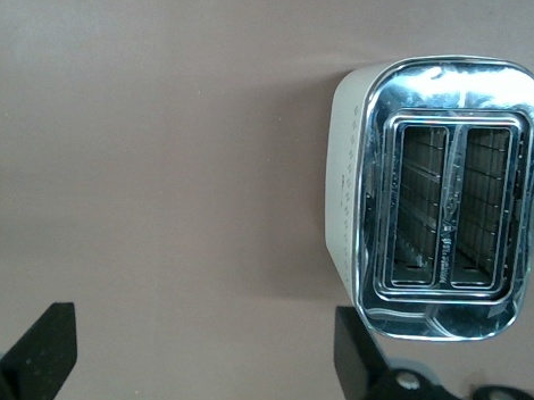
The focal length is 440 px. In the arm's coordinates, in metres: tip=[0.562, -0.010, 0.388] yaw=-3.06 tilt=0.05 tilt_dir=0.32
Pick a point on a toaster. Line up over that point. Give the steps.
Toaster: pixel (451, 200)
Going straight down, the gripper lands at: (240, 163)
Gap right in the picture ≈ 0.185 m
Gap up in the picture ≈ -0.008 m
Picture right, in the arm's axes = (cos(yaw), sin(yaw)) = (cos(-3.06), sin(-3.06)) = (-0.997, -0.082)
Picture up, in the arm's axes = (-sin(yaw), cos(yaw)) = (0.082, -0.997)
Move = gap right × picture right + gap up × picture up = 0.185 × (-0.997, -0.082) + (-0.008) × (0.082, -0.997) = (-0.185, -0.007) m
New position = tip + move = (0.562, -0.010) + (-0.185, -0.007) = (0.377, -0.017) m
Length of the move = √((-0.185)² + (-0.007)²) = 0.185 m
Lined up already (within 0.02 m)? 0.185 ≥ 0.02, so no
